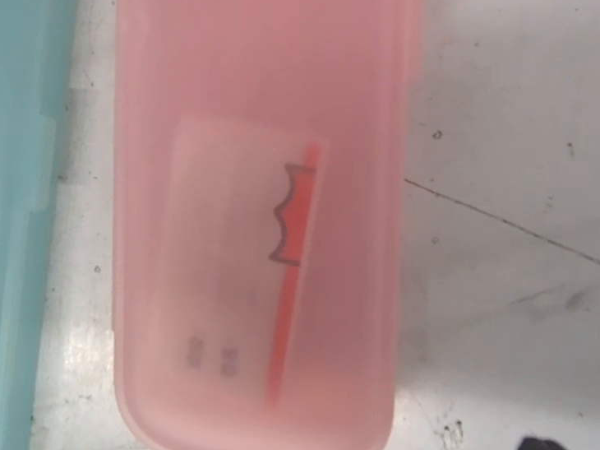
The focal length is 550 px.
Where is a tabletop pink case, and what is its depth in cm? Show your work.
Location: (270, 36)
Opposite edges: (117, 68), (411, 72)
Size in pixels = sqrt((411 - 117)^2 + (72 - 68)^2) = 294 px
Physical size: about 7.6 cm
Distance from the camera = focal length * physical size / size in pixels = 550 * 7.6 / 294 = 14.2 cm
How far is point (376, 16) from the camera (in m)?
0.134
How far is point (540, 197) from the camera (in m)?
0.142
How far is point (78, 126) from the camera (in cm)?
16.6
